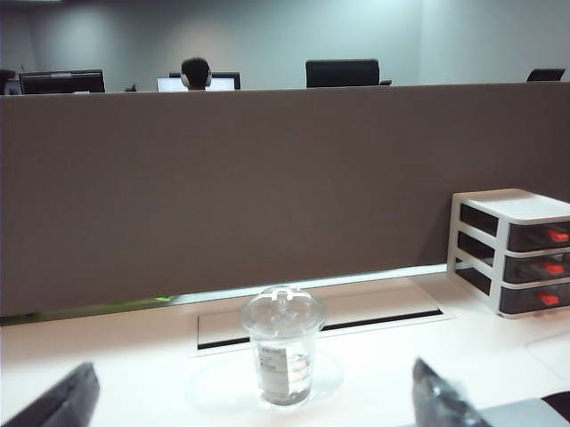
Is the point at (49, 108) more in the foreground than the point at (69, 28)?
yes
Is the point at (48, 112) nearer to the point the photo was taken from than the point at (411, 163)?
yes
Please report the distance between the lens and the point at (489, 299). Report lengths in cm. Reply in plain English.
The camera is 63.2 cm from the point at (489, 299).
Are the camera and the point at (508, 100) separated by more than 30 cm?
yes
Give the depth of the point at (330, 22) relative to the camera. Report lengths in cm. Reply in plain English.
Maybe 391.7 cm.
